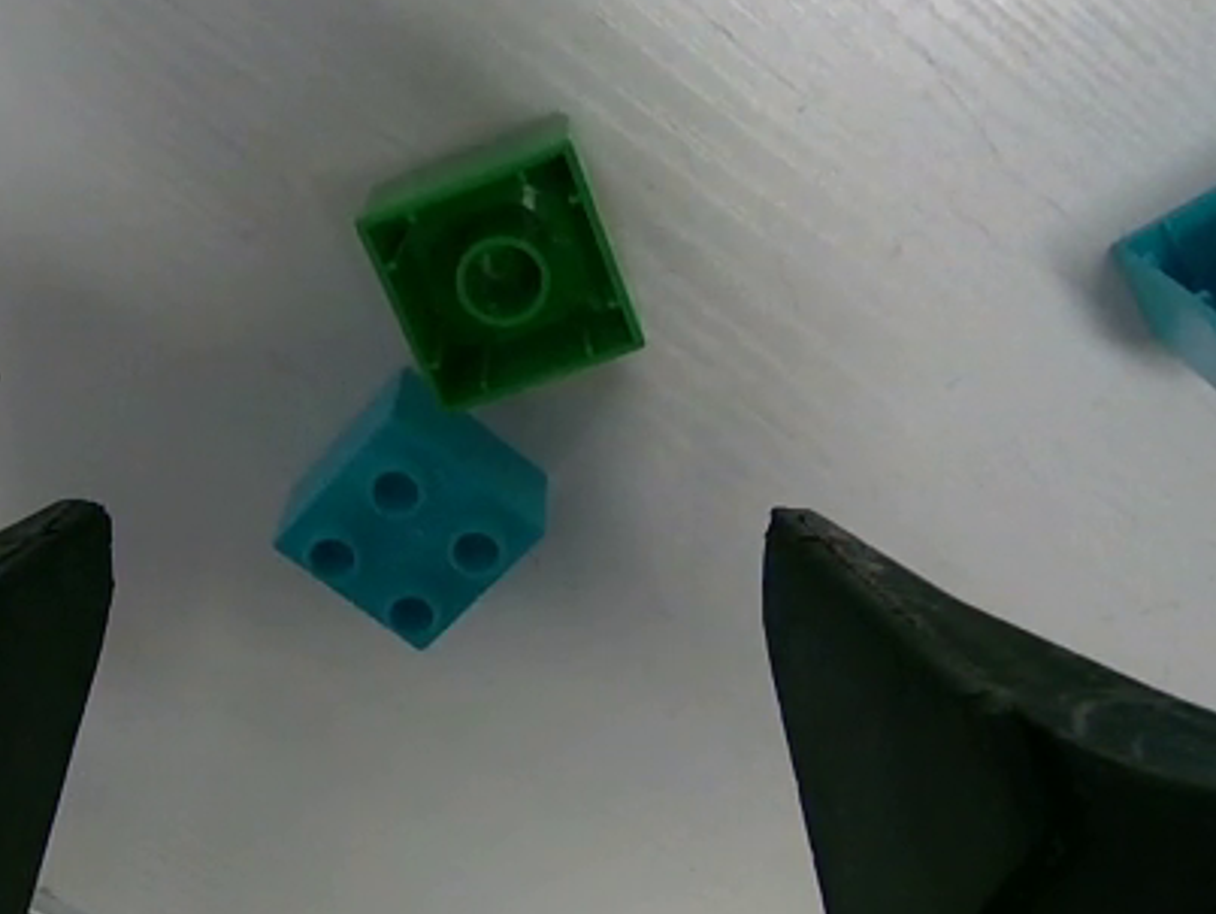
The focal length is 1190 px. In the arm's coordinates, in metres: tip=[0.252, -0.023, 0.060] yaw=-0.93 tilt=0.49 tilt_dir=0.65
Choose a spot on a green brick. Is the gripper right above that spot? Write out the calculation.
Green brick: at (485, 243)
Going straight down, the gripper lands at: (440, 421)
Error right in the image ≈ 0.007 m
Error up in the image ≈ 0.030 m
Image right, in the arm's axes = (cos(yaw), sin(yaw)) = (cos(-0.93), sin(-0.93)) = (0.598, -0.802)
Image up, in the arm's axes = (-sin(yaw), cos(yaw)) = (0.802, 0.598)
Move = error right · image right + error up · image up = 0.007 · (0.598, -0.802) + 0.030 · (0.802, 0.598) = (0.028, 0.012) m
Goal = tip + move = (0.252, -0.023) + (0.028, 0.012) = (0.280, -0.011) m
Length of the move = √(0.028² + 0.012²) = 0.030 m
Lined up (within 0.02 m)? 0.030 ≥ 0.02, so no
